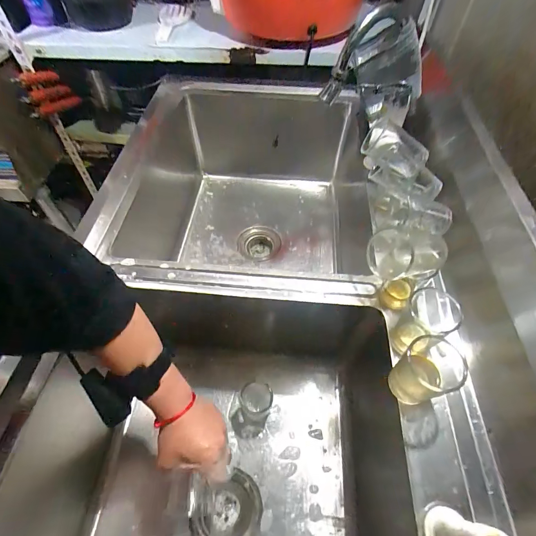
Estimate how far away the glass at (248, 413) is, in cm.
55.1
